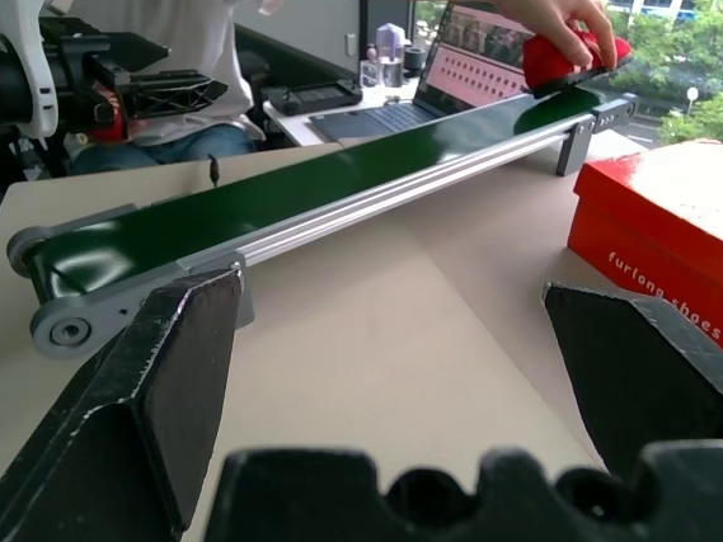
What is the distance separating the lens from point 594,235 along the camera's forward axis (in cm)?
39.0

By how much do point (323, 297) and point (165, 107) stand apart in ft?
0.55

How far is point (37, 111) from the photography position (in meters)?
0.27

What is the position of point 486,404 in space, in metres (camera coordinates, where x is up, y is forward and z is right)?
(-0.081, 0.304, 0.075)

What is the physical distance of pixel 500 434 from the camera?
288 millimetres

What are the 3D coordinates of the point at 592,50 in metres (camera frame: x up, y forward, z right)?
(0.220, 0.493, 0.230)

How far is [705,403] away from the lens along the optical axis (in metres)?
0.06

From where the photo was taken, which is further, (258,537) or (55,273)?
(55,273)

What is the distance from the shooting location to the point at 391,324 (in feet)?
1.16

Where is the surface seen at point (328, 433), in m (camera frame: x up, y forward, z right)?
(-0.094, 0.288, -0.019)

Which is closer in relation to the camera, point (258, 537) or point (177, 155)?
point (258, 537)

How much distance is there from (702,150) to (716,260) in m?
0.13

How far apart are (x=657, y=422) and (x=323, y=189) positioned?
0.32 m

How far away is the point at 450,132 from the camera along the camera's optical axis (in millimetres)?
439

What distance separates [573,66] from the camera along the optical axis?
0.48 meters

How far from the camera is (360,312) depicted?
36.1 cm

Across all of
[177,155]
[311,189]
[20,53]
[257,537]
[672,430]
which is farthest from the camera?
[177,155]

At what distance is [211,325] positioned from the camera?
0.08 meters

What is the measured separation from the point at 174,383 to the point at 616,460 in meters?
0.07

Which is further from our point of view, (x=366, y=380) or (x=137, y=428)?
(x=366, y=380)

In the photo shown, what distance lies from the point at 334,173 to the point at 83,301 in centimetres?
20.1

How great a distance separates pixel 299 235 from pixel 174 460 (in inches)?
11.39

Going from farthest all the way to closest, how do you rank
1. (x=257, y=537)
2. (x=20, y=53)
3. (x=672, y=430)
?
(x=20, y=53) > (x=672, y=430) > (x=257, y=537)
